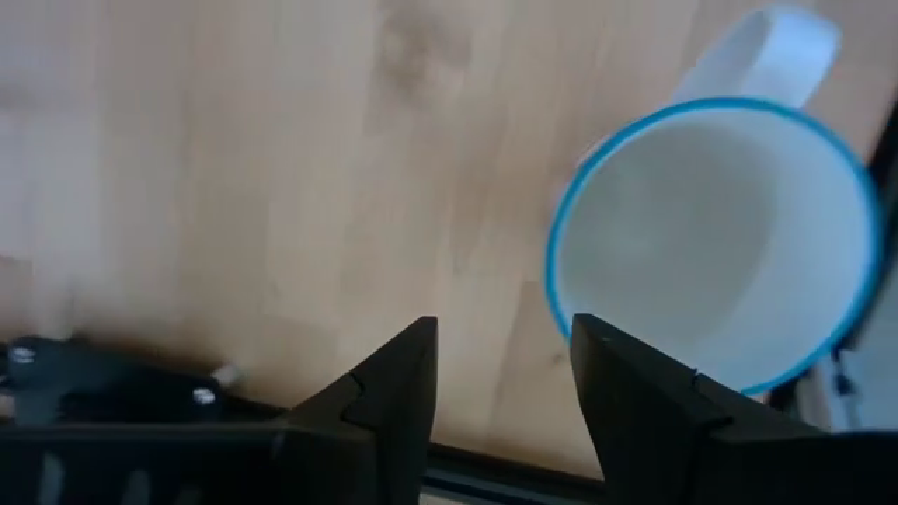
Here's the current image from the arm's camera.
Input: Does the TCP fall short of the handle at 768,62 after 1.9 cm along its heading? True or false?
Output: True.
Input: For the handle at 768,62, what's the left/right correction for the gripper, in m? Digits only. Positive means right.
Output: +0.073
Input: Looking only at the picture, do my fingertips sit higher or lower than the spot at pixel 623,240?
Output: Lower.
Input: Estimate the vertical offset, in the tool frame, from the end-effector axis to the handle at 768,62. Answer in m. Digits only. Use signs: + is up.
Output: +0.063
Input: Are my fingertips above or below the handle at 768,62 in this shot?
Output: Below.
